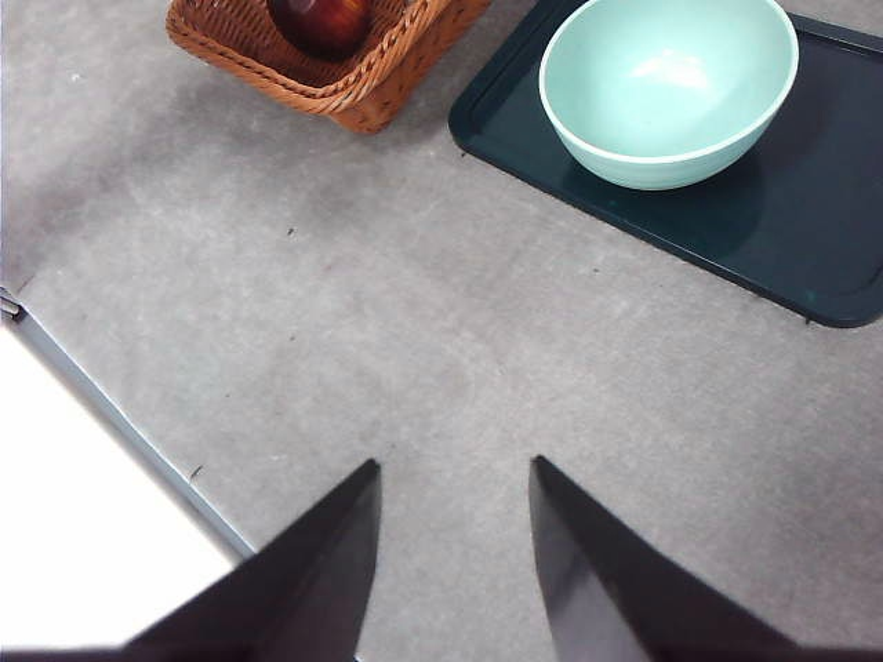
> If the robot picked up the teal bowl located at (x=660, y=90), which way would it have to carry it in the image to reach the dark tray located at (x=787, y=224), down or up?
down
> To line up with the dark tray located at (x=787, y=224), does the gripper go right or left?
right
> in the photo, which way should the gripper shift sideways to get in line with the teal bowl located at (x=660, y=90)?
right
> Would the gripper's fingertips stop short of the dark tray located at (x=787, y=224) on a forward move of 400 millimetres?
Nope.
